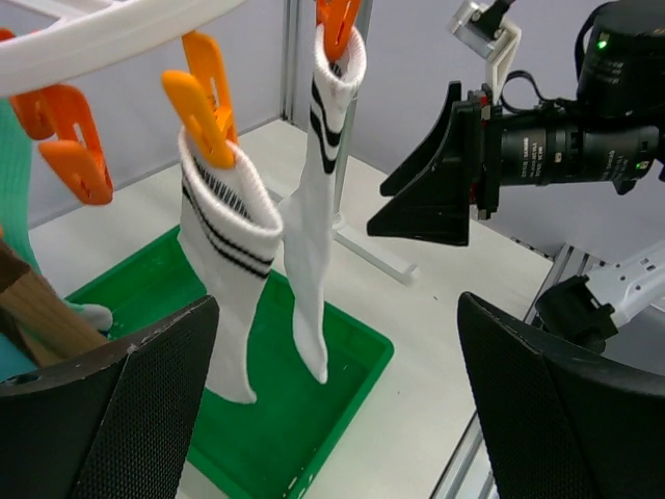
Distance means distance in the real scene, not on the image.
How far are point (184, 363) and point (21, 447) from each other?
0.06 metres

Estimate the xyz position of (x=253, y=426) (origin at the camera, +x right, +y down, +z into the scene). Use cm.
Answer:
(-10.1, 20.7, 47.8)

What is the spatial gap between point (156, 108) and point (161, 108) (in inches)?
0.42

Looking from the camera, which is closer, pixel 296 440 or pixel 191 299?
pixel 296 440

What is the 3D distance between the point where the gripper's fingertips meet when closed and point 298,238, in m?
0.13

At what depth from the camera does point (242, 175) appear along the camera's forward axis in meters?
0.18

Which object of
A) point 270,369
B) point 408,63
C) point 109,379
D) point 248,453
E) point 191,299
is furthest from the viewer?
point 408,63

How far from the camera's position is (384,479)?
1.497 feet

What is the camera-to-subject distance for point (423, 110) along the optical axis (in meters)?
0.83

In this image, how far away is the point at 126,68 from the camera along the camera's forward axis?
26.41 inches

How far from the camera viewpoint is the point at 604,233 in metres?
0.75

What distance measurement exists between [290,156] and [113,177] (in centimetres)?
35.1

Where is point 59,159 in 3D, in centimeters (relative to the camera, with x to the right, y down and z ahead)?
(-11.1, -3.6, 16.0)

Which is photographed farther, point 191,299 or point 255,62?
point 255,62

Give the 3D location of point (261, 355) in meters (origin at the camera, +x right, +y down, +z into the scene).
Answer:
(-0.103, 0.139, 0.544)

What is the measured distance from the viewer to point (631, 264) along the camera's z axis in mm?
474

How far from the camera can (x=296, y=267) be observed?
29.4 centimetres

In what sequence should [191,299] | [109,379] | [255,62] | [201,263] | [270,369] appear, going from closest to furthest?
[109,379] < [201,263] < [270,369] < [191,299] < [255,62]

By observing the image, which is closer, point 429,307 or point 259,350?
point 259,350

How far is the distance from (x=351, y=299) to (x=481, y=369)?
20.13 inches

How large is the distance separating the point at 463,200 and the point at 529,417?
21.2cm

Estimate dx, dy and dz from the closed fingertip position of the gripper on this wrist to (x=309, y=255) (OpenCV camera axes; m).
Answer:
(-0.018, -0.016, 0.125)

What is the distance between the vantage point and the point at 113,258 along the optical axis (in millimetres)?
631

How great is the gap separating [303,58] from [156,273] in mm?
615

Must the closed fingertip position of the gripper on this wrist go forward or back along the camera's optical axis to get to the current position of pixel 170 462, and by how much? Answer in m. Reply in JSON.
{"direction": "back", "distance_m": 0.042}

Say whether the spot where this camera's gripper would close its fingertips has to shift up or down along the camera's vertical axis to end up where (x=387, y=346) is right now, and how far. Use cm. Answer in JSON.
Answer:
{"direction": "down", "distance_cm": 10.0}

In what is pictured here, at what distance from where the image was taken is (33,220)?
66.8 centimetres
